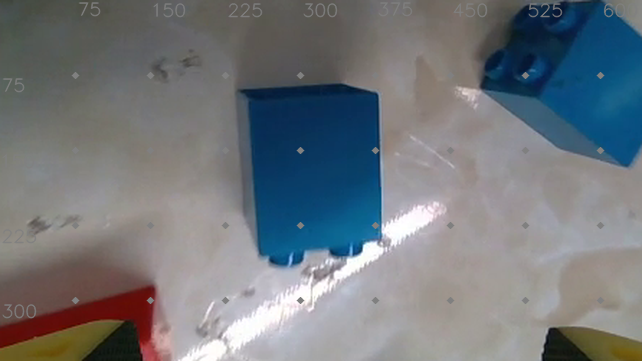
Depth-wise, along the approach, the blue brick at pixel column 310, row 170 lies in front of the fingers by 0.05 metres.
